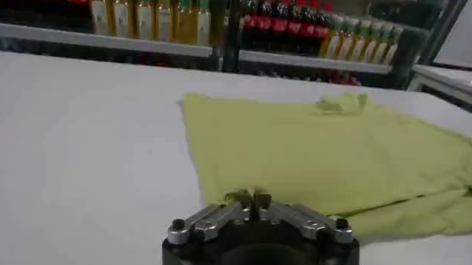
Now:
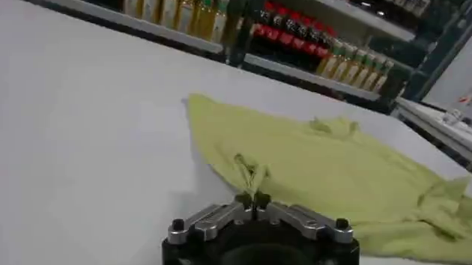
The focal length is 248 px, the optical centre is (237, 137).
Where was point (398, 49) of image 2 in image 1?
[405, 11]
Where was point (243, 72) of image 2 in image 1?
[242, 77]
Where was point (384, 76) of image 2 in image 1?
[395, 45]
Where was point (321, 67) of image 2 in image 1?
[324, 49]
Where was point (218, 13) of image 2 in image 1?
[200, 12]
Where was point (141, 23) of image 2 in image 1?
[117, 41]
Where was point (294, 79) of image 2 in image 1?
[296, 67]
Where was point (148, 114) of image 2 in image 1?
[125, 183]
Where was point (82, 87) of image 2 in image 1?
[23, 162]
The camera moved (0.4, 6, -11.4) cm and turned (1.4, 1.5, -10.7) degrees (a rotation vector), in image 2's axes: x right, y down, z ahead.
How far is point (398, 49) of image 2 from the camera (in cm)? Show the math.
Match in image 1: (405, 11)
Lens distortion: small
Without the rotation = (405, 11) rotated by (-1.4, -1.5, 10.7) degrees = (413, 52)
Parallax in x = 413 - 398 = 15 px
Pixels from centre = 413 - 237 = 176 px
Depth = (focal length * move right - pixels from centre * move ahead) / parallax = (248 * 0.4 - 176 * (-11.4)) / 15 = (99.2 - (-2006.4)) / 15 = 2105.6 / 15 = 140.4 cm
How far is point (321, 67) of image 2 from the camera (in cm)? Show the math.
Match in image 1: (324, 49)
Lens distortion: small
Without the rotation = (324, 49) rotated by (-1.4, -1.5, 10.7) degrees = (330, 73)
Parallax in x = 330 - 321 = 9 px, too small to triangulate
Depth by eye ≈ 132.4 cm
